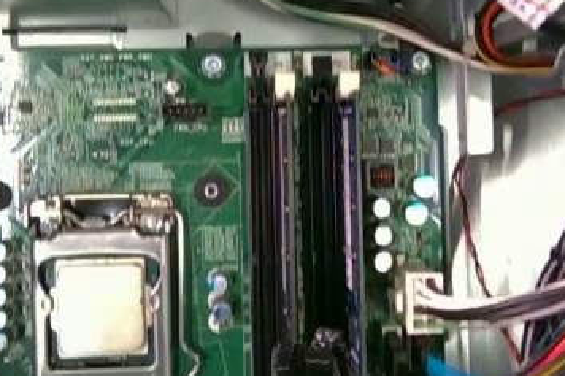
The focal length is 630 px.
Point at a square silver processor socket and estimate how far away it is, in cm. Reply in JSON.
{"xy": [100, 321], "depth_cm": 21.0}
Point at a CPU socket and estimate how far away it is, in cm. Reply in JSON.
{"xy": [100, 246], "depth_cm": 21.1}
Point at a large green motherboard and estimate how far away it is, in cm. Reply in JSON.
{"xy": [30, 251], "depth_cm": 21.3}
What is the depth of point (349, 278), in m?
0.20
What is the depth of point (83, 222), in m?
0.21
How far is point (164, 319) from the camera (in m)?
0.21
